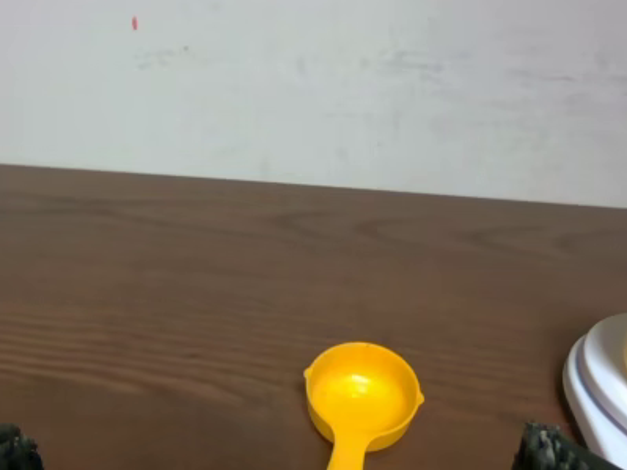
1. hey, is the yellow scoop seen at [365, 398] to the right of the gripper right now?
yes
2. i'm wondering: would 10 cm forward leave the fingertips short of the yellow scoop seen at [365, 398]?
yes
